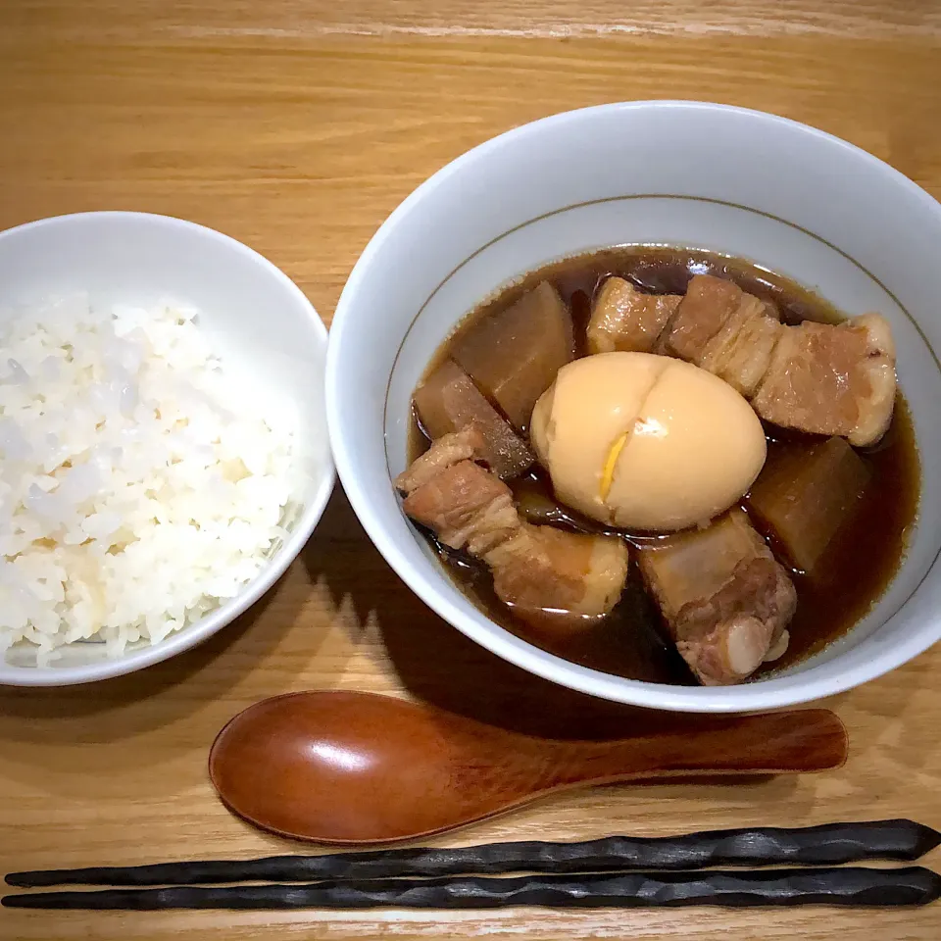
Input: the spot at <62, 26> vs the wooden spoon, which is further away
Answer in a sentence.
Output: From the camera's viewpoint, the farther of the spot at <62, 26> and the wooden spoon is the spot at <62, 26>.
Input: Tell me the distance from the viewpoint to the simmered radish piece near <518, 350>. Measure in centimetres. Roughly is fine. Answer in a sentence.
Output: The simmered radish piece near <518, 350> has a depth from the camera of 30 cm.
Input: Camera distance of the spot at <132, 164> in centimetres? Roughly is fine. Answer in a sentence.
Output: The range from the camera to the spot at <132, 164> is 36 cm.
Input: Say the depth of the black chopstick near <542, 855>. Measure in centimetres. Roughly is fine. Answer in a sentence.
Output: The black chopstick near <542, 855> lies at roughly 29 cm from the camera.
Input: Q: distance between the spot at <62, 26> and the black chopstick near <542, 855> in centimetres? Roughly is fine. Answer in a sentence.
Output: The Euclidean distance from the spot at <62, 26> to the black chopstick near <542, 855> measures 28 cm.
